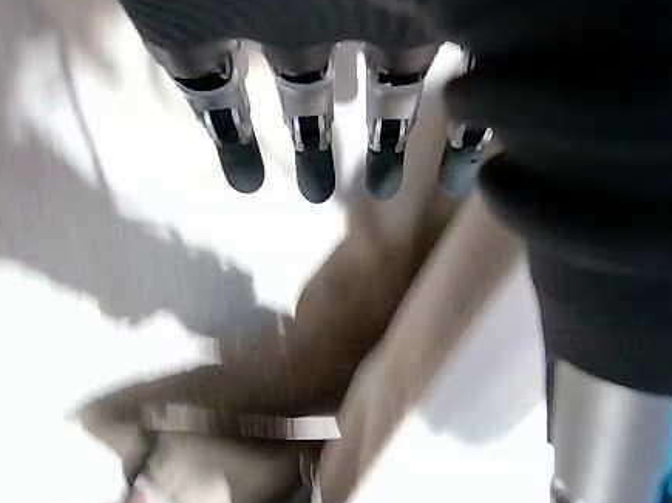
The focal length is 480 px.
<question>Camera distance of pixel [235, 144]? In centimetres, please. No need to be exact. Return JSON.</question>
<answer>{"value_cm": 16}</answer>
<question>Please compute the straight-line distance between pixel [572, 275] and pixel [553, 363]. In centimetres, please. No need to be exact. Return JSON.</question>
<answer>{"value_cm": 2}</answer>
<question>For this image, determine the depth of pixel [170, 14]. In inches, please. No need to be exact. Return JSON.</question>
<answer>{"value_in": 3}</answer>
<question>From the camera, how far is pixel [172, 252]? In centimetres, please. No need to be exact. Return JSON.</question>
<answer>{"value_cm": 31}</answer>
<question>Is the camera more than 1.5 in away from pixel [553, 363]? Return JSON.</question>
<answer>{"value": true}</answer>
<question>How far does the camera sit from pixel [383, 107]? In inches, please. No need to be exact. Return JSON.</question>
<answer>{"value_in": 7}</answer>
